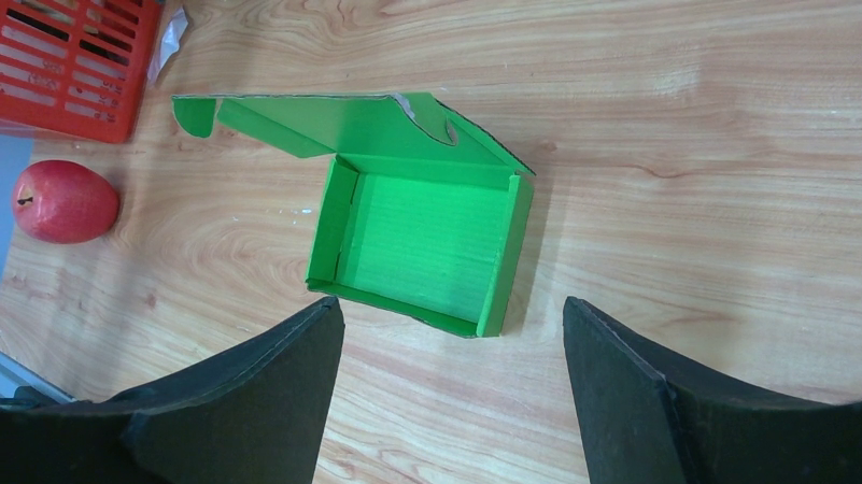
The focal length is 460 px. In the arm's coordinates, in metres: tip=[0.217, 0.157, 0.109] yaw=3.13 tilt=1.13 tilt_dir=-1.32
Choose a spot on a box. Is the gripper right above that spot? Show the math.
Box: at (428, 188)
Where the gripper would land: (536, 323)
Gap right in the picture ≈ -0.062 m
Gap up in the picture ≈ 0.080 m
Picture right, in the arm's axes = (cos(yaw), sin(yaw)) = (cos(3.13), sin(3.13)) = (-1.000, 0.012)
Picture up, in the arm's axes = (-sin(yaw), cos(yaw)) = (-0.012, -1.000)
Move = gap right × picture right + gap up × picture up = -0.062 × (-1.000, 0.012) + 0.080 × (-0.012, -1.000) = (0.061, -0.081) m
Target = tip + move = (0.217, 0.157) + (0.061, -0.081) = (0.278, 0.076) m
Distance to move = √(0.061² + (-0.081)²) = 0.101 m
Lined up (within 0.02 m)? 0.101 ≥ 0.02, so no
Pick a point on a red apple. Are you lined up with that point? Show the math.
Red apple: at (65, 198)
Where the gripper would land: (536, 323)
Gap right in the picture ≈ -0.418 m
Gap up in the picture ≈ 0.118 m
Picture right, in the arm's axes = (cos(yaw), sin(yaw)) = (cos(3.13), sin(3.13)) = (-1.000, 0.012)
Picture up, in the arm's axes = (-sin(yaw), cos(yaw)) = (-0.012, -1.000)
Move = gap right × picture right + gap up × picture up = -0.418 × (-1.000, 0.012) + 0.118 × (-0.012, -1.000) = (0.417, -0.123) m
Target = tip + move = (0.217, 0.157) + (0.417, -0.123) = (0.634, 0.034) m
Distance to move = √(0.417² + (-0.123)²) = 0.435 m
Lined up (within 0.02 m)? 0.435 ≥ 0.02, so no
